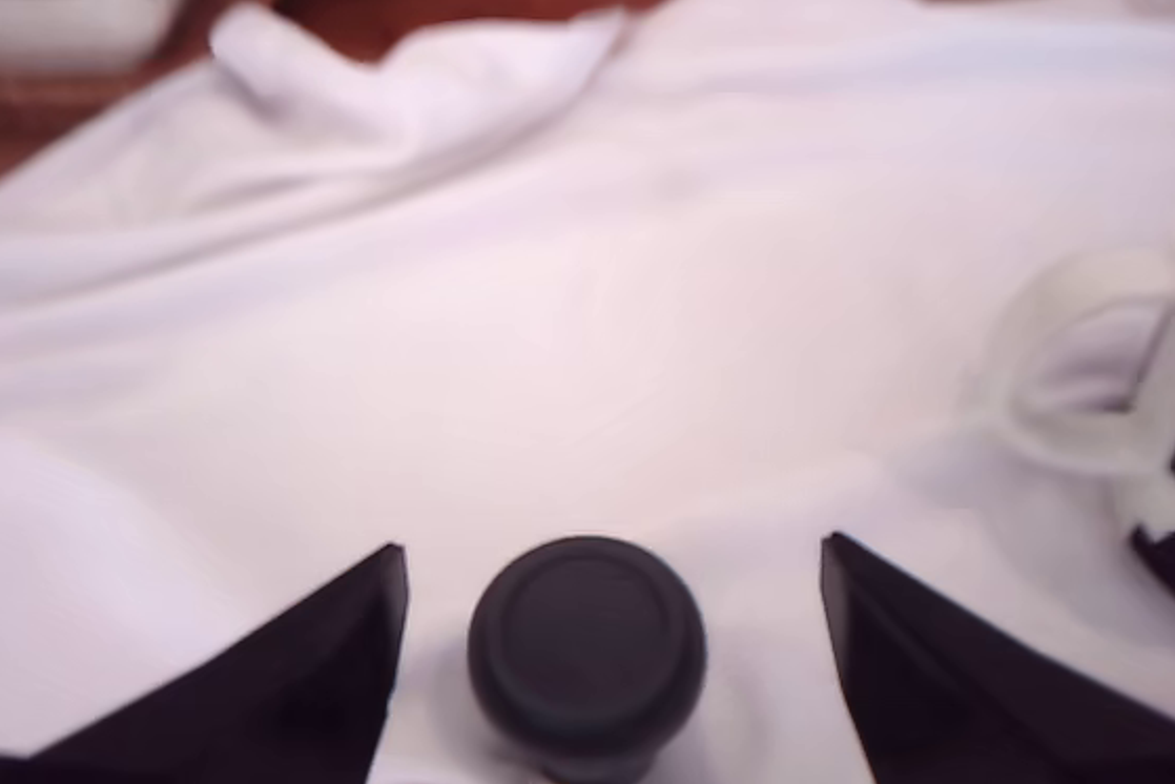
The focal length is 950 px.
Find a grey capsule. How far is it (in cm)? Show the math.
Pixel: (587, 661)
Edge pixels: (505, 569), (673, 737)
Size in the image = √((673 - 505)² + (737 - 569)²) = 238 px
True size ≈ 3.6 cm
Depth = focal length × true size / size in the image = 950 × 3.6 / 238 = 14.4 cm
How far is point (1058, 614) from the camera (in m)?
0.178
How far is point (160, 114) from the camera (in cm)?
29.3
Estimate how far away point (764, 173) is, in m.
0.275
